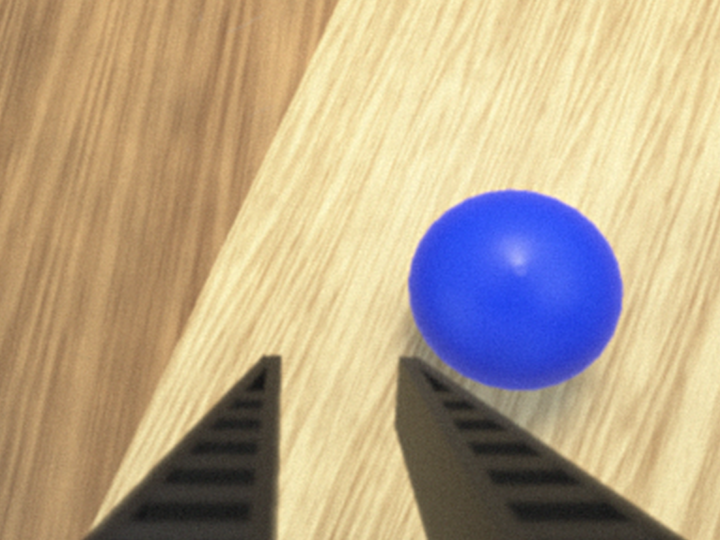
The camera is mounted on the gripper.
**Does the ray from the fingers go within 30 millimeters of the spot at pixel (542, 343)?**
No

**Is the target, the ball at (516, 290), left or right of where the fingers are?**
Right

**Report fingertip-to-spot at pixel (94, 505) range.**
Around 176 millimeters

**Is 200 millimeters more than the distance from the fingertips to the spot at pixel (333, 196)?**
Yes

**Report the ball at (516, 290)'s offset above or below the gripper's aim line in the gripper frame.**
6 millimeters up

**Does the TCP fall short of the ball at (516, 290) after 22 millimeters along its heading?**
Yes

